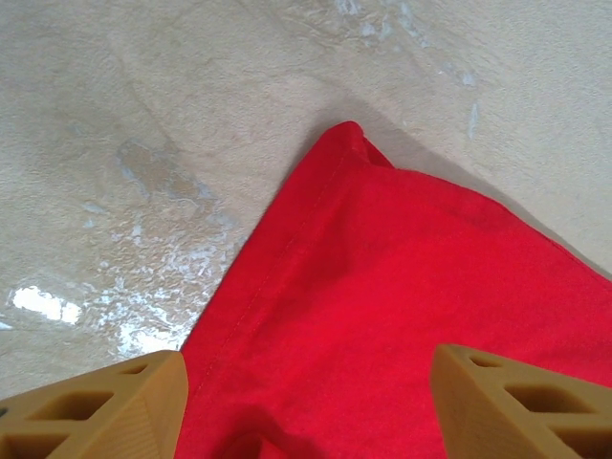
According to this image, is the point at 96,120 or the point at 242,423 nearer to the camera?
the point at 96,120

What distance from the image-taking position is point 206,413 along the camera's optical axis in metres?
0.157

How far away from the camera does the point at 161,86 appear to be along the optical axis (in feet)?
0.379

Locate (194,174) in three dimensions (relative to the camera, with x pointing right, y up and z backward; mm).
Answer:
(-37, 18, -126)

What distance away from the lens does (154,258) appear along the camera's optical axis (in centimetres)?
13.2

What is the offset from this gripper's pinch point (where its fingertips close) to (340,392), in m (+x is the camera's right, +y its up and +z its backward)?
(0.017, -0.044, -0.081)

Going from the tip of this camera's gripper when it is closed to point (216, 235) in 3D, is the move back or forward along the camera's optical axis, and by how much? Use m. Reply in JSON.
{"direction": "forward", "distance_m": 0.042}

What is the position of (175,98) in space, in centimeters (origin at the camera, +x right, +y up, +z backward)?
(-4.0, 4.1, -11.8)

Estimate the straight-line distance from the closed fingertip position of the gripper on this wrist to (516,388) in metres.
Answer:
0.047

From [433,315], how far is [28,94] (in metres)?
0.177

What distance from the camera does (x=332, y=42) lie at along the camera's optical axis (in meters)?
0.126

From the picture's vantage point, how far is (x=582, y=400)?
0.064 meters

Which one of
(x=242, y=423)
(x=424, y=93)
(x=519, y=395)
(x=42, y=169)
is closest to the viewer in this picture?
(x=519, y=395)

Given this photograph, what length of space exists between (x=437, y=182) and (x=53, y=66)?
137mm

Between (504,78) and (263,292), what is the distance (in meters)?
0.129

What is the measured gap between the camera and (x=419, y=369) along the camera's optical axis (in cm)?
18.5

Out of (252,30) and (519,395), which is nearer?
(519,395)

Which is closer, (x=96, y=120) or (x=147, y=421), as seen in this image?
(x=147, y=421)

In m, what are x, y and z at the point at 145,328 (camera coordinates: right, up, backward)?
(-0.058, -0.038, -0.139)

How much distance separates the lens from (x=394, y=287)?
0.163 meters

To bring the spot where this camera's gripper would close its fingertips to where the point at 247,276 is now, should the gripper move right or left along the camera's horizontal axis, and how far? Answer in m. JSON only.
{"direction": "left", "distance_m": 0.022}

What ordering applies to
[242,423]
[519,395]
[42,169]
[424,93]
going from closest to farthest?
[519,395] → [42,169] → [424,93] → [242,423]

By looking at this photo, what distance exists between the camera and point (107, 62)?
0.110 meters

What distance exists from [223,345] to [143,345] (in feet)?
0.098

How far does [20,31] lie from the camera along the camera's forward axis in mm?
102

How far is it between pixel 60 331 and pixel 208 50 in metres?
0.109

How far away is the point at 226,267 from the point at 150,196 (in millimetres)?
37
